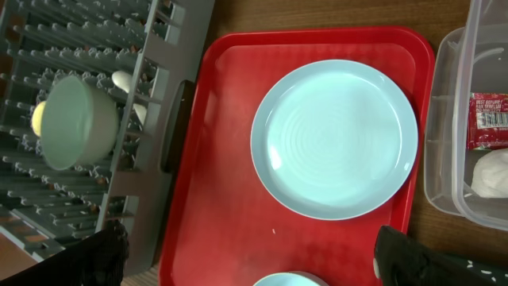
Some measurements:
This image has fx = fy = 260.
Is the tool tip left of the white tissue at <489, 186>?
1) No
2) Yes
2)
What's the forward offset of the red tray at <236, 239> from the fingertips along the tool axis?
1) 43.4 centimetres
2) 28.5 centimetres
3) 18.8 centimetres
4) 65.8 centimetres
3)
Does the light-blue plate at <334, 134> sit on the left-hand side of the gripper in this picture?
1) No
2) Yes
1)
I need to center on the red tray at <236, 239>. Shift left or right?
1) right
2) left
2)
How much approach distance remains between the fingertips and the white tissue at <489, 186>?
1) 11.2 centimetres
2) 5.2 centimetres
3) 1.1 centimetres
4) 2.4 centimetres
1)
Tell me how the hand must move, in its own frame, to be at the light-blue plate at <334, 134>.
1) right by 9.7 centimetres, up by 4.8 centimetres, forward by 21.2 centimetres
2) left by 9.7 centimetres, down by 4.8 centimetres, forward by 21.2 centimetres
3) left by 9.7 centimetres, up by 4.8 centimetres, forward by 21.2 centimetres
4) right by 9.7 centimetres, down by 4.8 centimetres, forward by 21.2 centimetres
4)
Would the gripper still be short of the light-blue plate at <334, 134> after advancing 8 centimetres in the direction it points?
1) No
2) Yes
2)
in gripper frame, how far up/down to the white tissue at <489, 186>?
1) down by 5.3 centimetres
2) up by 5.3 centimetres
1)
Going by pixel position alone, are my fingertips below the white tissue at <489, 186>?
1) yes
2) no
1)
